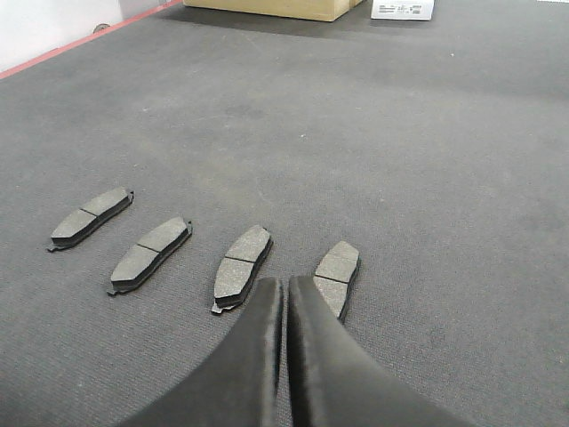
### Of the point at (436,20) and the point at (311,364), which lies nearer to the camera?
The point at (311,364).

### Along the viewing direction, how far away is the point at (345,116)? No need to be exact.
0.68 m.

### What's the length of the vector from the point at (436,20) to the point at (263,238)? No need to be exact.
0.85 m.

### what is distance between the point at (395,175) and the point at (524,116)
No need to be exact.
0.26 m.

